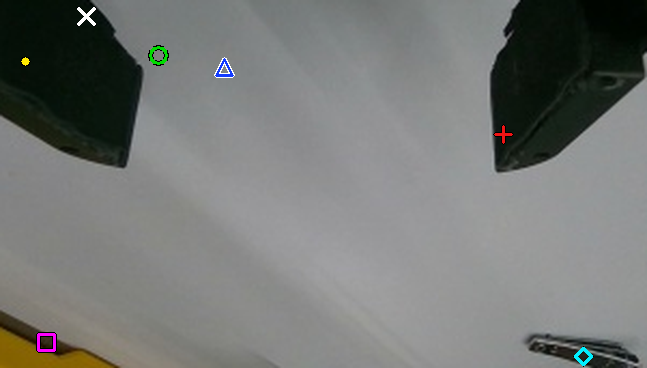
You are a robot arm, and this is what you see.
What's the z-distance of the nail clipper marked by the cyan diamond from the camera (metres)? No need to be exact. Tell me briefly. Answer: Looks like 0.23 metres.
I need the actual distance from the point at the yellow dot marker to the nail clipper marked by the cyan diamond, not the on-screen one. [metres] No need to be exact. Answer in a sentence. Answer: It comes to 0.26 metres.
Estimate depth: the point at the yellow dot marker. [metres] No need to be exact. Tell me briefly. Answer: 0.07 metres or so.
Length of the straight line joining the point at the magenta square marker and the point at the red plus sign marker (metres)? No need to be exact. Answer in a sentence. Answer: I'd say 0.24 metres.
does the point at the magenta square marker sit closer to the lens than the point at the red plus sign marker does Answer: no
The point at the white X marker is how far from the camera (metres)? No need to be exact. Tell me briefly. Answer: 0.09 metres, roughly.
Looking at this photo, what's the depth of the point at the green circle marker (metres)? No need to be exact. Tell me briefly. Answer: Roughly 0.15 metres.
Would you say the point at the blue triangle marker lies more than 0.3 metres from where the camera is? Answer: no
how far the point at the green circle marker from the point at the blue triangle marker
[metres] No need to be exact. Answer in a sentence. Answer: It's about 0.02 metres.
